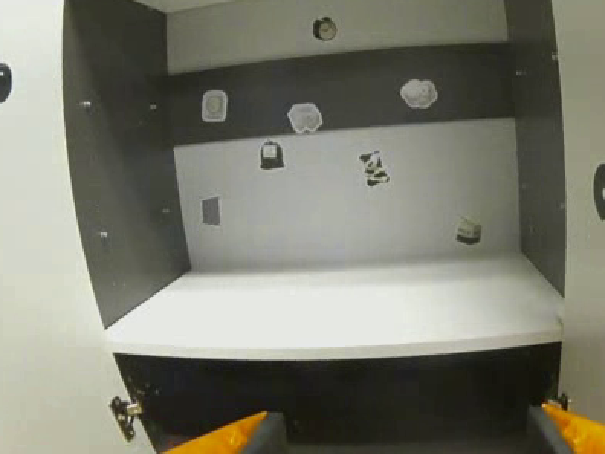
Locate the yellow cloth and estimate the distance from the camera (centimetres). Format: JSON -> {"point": null, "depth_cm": null}
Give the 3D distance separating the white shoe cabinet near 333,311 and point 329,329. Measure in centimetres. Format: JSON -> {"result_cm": 4.1}
